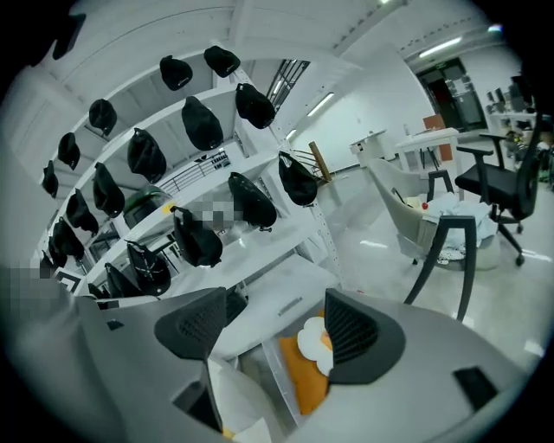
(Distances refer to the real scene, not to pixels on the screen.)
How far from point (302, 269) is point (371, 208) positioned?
142.8 cm

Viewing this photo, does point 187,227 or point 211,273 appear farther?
point 211,273

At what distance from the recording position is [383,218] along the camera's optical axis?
1269 mm

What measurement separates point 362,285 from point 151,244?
1702 mm

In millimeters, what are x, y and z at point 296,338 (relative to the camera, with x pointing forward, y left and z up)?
(579, -131, -621)

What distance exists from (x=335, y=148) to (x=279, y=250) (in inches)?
174.12

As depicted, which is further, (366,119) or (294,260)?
(366,119)

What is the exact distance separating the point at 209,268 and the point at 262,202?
1.824ft

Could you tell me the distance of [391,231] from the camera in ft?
3.42

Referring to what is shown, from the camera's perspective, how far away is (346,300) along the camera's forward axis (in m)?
0.06

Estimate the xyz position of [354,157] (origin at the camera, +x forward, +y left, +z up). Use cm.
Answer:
(329.8, -246.2, 207.3)

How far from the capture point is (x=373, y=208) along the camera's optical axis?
156.4cm

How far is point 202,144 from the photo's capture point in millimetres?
436

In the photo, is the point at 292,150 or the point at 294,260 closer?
the point at 292,150

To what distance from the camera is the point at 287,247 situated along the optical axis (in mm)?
619

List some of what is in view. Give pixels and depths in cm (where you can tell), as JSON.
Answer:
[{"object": "small egg pillow", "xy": [314, 343], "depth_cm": 51.0}, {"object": "orange pillow", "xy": [306, 382]}]

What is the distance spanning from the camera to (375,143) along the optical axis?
8.140 feet

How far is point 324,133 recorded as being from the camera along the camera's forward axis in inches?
140.82
